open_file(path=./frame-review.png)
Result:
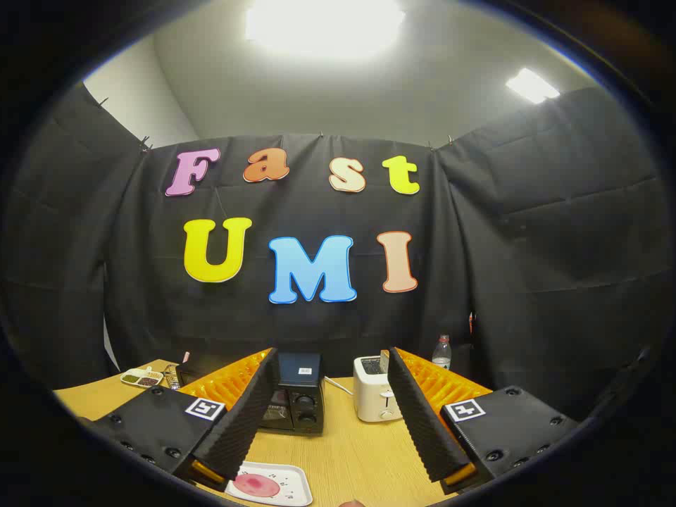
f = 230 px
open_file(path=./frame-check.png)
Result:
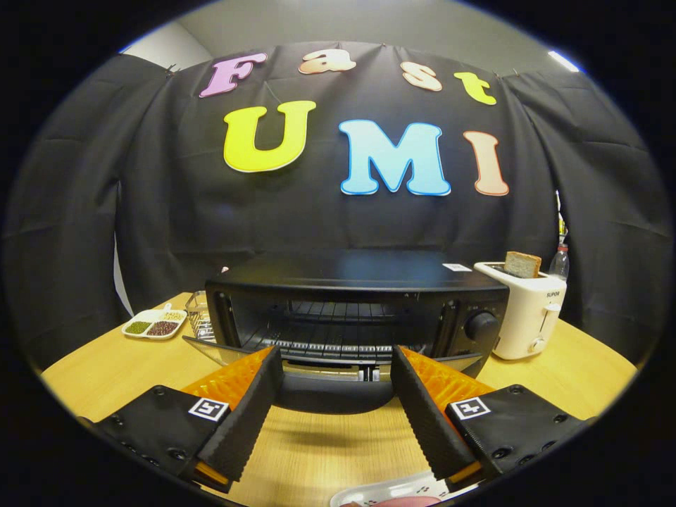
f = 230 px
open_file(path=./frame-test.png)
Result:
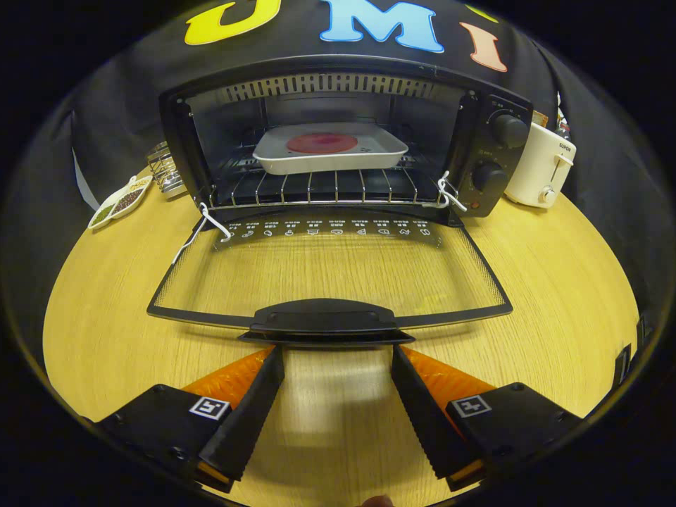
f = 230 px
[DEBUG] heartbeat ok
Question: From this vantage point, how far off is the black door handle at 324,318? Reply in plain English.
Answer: Around 0.124 meters.

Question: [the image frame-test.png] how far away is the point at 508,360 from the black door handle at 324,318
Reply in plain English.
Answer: It comes to 0.168 meters.

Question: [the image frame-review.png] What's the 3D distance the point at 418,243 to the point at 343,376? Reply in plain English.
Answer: That's roughly 0.756 meters.

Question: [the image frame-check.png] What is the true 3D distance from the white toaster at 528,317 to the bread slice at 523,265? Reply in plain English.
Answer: Around 0.141 meters.

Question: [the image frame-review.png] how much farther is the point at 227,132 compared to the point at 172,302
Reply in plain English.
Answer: Close to 1.691 meters.

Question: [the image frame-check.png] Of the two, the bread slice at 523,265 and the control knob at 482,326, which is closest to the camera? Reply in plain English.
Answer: I'd say the control knob.

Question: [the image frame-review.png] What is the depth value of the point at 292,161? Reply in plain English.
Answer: Maybe 1.114 meters.

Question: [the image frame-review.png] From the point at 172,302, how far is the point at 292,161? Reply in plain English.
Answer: I'd say 0.992 meters.

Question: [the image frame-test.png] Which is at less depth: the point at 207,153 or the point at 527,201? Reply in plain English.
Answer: Should be the point at 207,153.

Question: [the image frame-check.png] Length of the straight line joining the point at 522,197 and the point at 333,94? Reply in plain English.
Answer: The distance is about 0.848 meters.

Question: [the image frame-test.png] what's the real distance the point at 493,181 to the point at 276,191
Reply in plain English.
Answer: About 0.211 meters.

